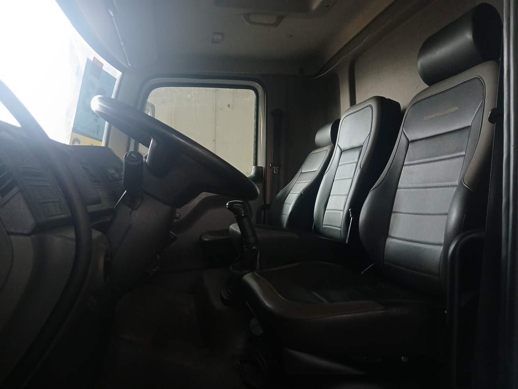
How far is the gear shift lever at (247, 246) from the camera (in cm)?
137.5
